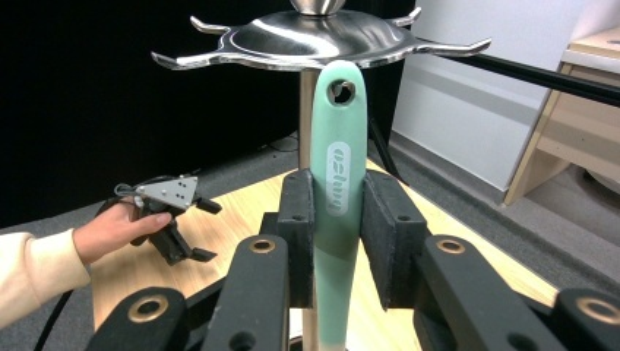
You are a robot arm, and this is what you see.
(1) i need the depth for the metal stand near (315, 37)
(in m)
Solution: 0.12 m
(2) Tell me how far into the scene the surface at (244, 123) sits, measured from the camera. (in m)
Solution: 1.70 m
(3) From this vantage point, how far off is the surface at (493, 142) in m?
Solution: 1.44 m
